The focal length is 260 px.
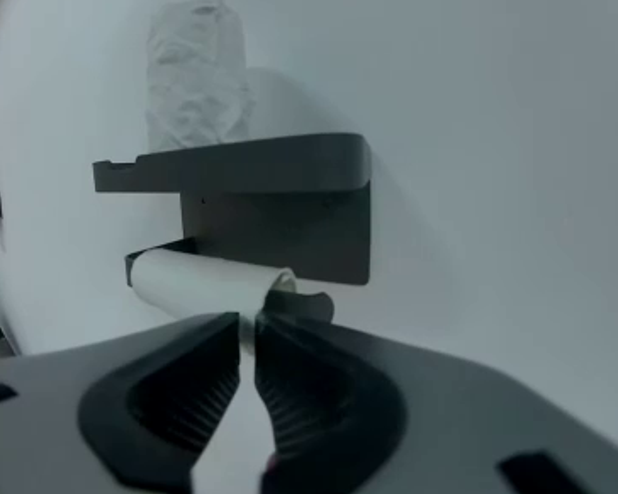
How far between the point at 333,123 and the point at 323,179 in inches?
3.89

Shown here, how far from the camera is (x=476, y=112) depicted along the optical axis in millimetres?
138

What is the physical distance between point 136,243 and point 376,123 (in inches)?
10.73

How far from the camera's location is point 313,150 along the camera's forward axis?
82 millimetres

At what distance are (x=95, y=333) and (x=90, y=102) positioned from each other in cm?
37.9

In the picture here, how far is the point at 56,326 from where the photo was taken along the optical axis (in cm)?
42.3

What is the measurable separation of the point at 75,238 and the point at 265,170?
408mm

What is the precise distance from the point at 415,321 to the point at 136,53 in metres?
0.367

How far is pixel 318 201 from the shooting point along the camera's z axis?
180 mm

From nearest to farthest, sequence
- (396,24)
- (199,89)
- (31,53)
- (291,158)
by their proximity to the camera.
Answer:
1. (291,158)
2. (199,89)
3. (396,24)
4. (31,53)

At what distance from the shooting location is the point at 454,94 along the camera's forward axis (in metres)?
0.138

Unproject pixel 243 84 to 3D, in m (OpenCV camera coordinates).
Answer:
(-0.036, -0.097, 0.128)

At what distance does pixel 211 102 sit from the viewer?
0.373ft

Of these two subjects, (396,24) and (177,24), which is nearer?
(177,24)

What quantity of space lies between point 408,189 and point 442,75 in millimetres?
77

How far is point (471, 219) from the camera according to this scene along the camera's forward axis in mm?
159

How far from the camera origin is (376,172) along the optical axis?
0.544ft

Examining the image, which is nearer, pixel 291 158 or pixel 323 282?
pixel 291 158

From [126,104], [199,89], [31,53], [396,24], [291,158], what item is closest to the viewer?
[291,158]

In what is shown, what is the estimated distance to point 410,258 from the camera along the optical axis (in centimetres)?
17.7

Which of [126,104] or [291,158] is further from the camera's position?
[126,104]

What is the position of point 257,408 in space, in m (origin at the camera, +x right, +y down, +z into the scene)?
(-0.047, 0.174, 0.259)

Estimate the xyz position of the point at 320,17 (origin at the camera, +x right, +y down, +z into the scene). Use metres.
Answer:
(0.017, -0.161, 0.139)
